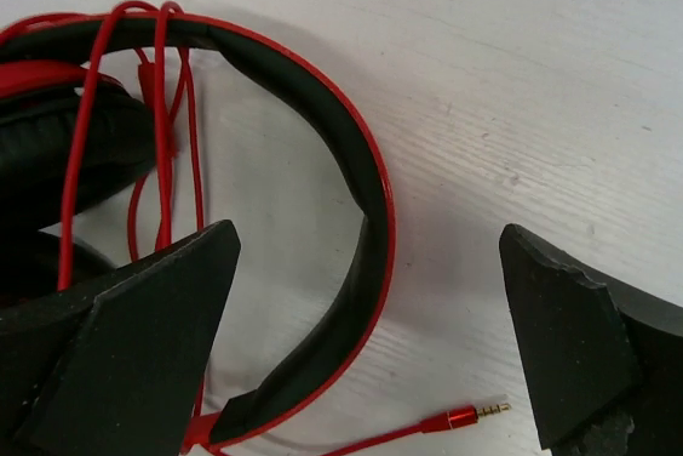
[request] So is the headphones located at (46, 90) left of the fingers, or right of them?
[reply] Pretty sure it's left.
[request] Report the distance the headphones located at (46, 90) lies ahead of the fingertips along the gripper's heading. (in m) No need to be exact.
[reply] Roughly 0.04 m ahead of the tips.
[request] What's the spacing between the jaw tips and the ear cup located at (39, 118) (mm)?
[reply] That's about 116 mm.
